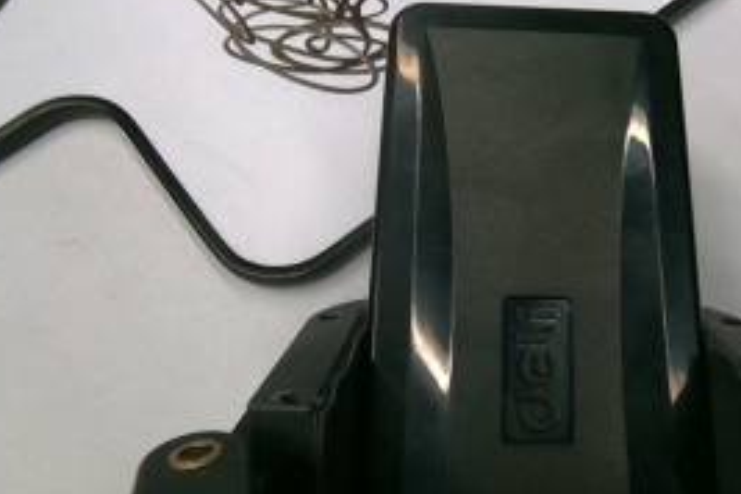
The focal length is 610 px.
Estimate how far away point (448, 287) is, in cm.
7.9
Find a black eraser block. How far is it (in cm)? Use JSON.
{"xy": [537, 312], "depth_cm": 7.8}
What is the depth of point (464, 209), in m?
0.081
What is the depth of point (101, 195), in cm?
14.6
